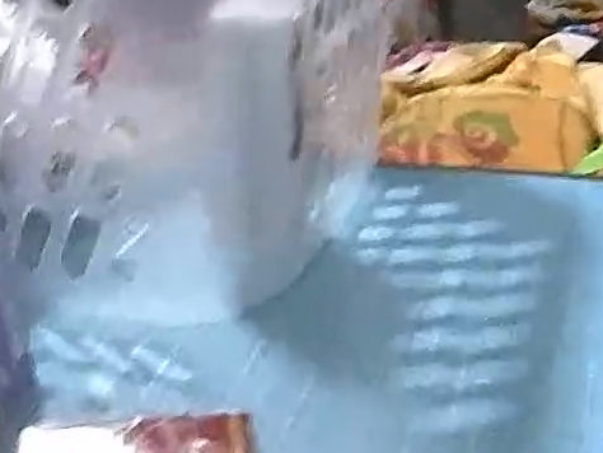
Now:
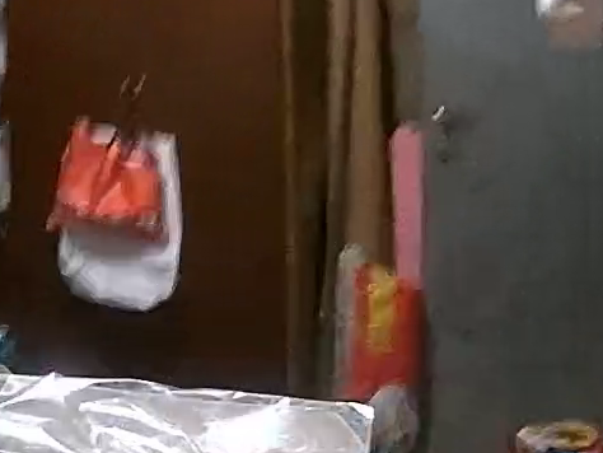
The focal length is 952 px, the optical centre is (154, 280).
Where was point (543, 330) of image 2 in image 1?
out of view
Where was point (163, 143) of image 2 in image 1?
out of view
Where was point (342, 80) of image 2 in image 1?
out of view
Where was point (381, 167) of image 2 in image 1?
out of view
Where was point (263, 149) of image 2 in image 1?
out of view
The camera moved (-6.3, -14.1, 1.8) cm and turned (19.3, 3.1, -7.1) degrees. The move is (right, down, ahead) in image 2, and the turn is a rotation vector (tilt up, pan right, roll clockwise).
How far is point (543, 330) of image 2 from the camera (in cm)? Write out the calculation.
Same point in image 1: out of view, so can't triangulate
Depth ≈ 247.8 cm
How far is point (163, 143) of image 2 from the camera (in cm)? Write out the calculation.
Same point in image 1: out of view, so can't triangulate
Depth ≈ 245.2 cm
